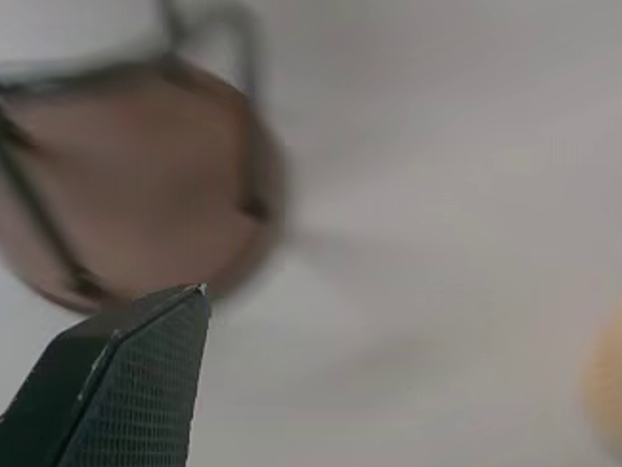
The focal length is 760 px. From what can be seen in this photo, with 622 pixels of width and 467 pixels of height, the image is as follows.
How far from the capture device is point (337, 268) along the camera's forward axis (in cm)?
28.4

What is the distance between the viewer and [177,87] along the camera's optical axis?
30.0 centimetres

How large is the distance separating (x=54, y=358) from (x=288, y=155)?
229 mm

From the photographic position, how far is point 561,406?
26.7cm

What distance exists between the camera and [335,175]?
0.299 m

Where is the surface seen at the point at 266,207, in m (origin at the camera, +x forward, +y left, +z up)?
(0.291, 0.016, 0.010)

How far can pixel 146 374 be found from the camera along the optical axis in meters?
0.082

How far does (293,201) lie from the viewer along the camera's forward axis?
293 mm

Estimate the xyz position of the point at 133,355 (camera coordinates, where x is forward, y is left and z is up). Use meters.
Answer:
(0.079, 0.018, -0.012)

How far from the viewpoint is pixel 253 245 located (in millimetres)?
284

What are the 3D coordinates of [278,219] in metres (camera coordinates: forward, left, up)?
(0.290, 0.012, 0.005)

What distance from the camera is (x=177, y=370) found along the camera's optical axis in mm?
92

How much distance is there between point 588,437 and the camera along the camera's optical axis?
0.261 m
